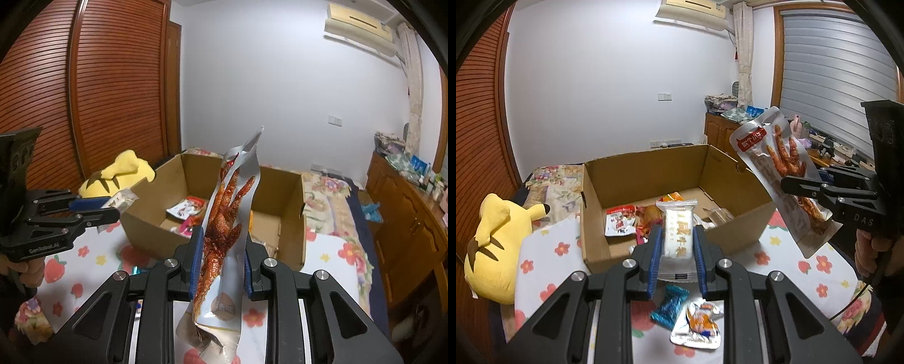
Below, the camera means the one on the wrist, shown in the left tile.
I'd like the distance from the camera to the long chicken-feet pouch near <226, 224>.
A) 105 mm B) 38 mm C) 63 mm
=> A)
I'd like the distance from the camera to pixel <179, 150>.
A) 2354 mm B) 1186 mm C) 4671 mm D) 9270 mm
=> A)
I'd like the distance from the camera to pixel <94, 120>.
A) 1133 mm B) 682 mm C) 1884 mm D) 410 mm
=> B)
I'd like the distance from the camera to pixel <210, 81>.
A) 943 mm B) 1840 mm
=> B)
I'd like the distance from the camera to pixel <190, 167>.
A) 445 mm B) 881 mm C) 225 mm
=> A)
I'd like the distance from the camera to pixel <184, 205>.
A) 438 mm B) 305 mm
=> A)
